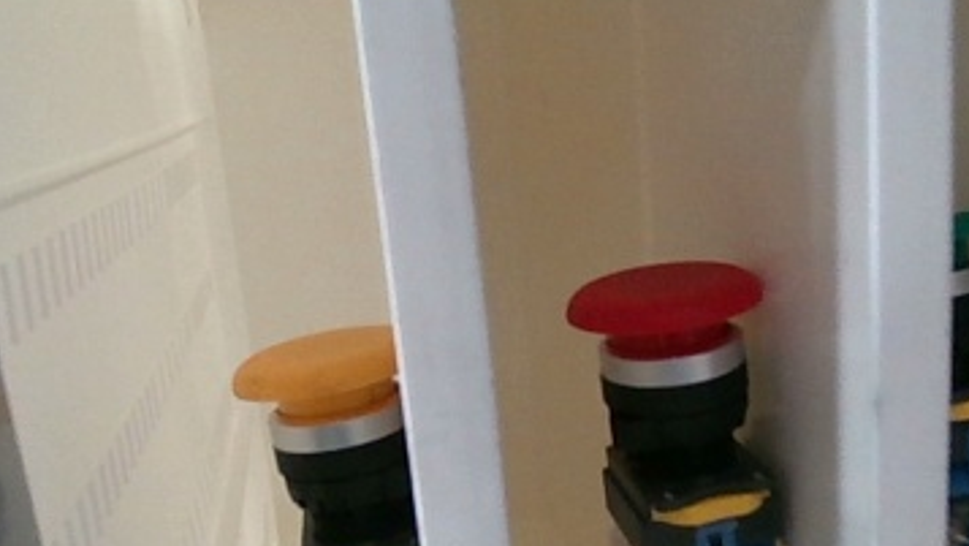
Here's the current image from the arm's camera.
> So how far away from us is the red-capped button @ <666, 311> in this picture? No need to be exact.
Maybe 20 centimetres.
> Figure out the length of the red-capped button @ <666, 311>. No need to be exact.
It comes to about 4 centimetres.
